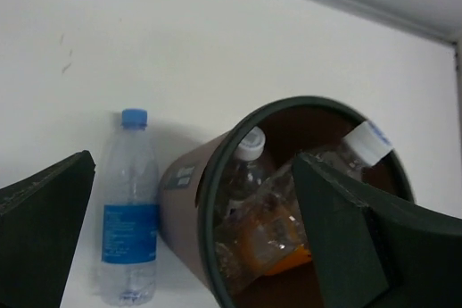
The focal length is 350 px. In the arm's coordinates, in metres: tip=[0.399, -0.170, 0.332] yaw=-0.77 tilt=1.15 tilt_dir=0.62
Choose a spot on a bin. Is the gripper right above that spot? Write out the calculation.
Bin: pixel (284, 300)
Where the gripper would land: (108, 188)
Gap right in the image ≈ 0.152 m
Gap up in the image ≈ -0.108 m
Image right, in the arm's axes = (cos(yaw), sin(yaw)) = (cos(-0.77), sin(-0.77)) = (0.718, -0.696)
Image up, in the arm's axes = (-sin(yaw), cos(yaw)) = (0.696, 0.718)
Move = gap right × image right + gap up × image up = 0.152 × (0.718, -0.696) + (-0.108) × (0.696, 0.718) = (0.034, -0.183) m
New position = tip + move = (0.399, -0.170) + (0.034, -0.183) = (0.433, -0.353) m
Distance to move = √(0.034² + (-0.183)²) = 0.186 m
Lined up (within 0.02 m)? 0.186 ≥ 0.02, so no
